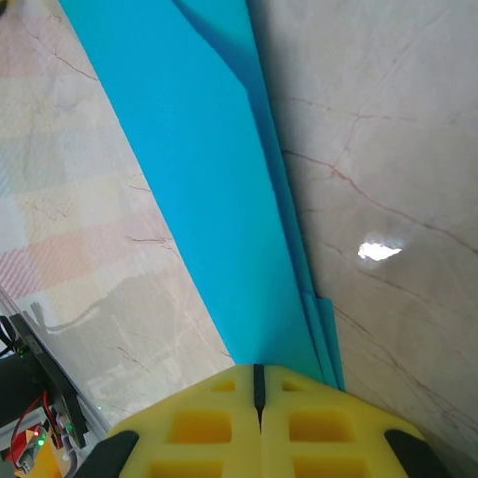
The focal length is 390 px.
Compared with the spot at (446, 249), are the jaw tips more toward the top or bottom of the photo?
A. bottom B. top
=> A
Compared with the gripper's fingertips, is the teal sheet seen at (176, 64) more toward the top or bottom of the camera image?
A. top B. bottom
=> A
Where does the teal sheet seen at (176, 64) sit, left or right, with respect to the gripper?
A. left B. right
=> A
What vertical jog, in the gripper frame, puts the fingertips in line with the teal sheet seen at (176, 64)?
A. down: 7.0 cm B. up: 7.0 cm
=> B
